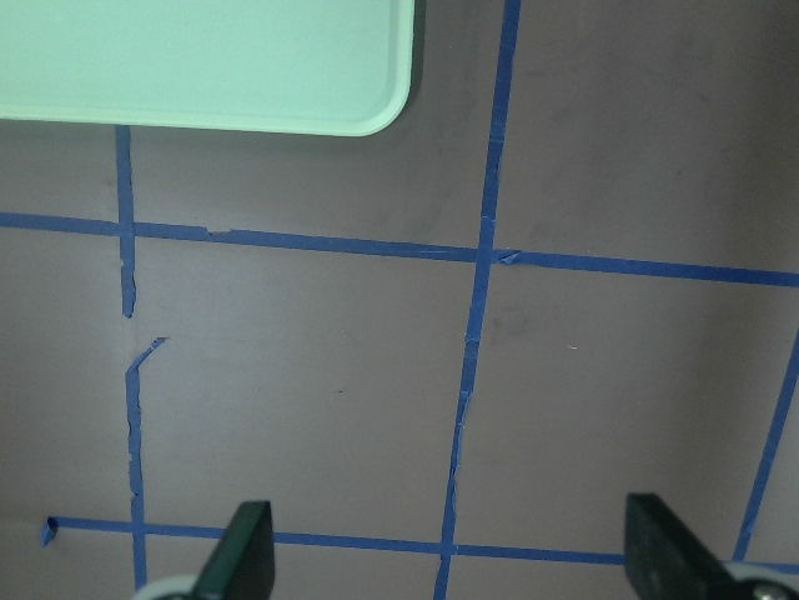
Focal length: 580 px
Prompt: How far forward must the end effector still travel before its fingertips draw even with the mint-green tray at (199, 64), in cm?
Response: Roughly 22.1 cm ahead of the tips.

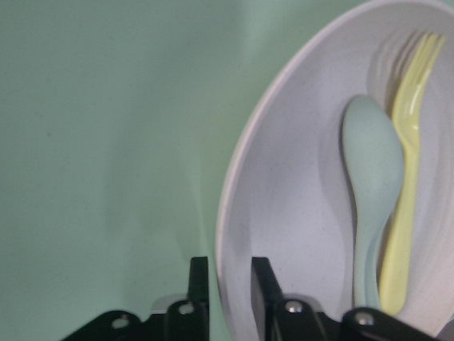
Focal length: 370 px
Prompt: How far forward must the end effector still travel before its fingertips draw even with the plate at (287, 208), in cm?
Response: Roughly 2.7 cm ahead of the tips.

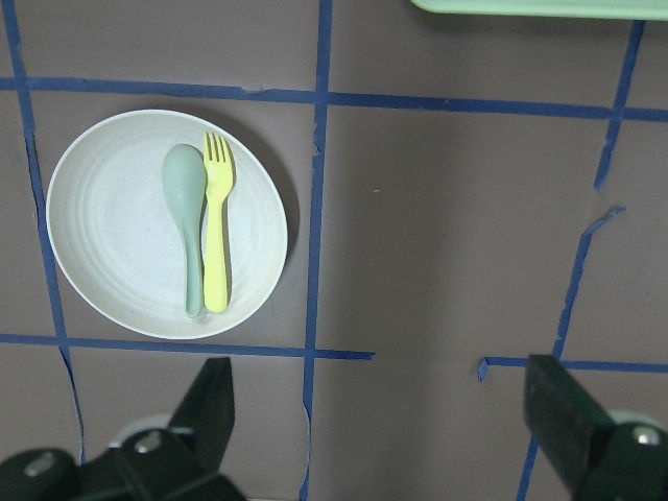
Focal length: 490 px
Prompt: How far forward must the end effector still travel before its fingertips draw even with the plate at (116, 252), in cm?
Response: Roughly 26.9 cm ahead of the tips.

